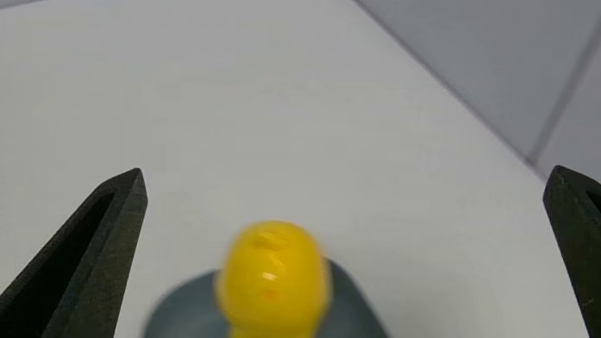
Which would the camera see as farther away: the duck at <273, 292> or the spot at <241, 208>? the spot at <241, 208>
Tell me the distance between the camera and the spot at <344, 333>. roughly 332 mm
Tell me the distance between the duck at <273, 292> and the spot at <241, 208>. roughly 169 mm
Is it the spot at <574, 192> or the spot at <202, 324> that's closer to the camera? the spot at <574, 192>
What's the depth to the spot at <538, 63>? roughly 417 mm
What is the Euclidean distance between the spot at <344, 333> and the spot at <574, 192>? roughly 243 mm
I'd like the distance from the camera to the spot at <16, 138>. roughly 441 mm
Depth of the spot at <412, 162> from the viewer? roughly 447 mm
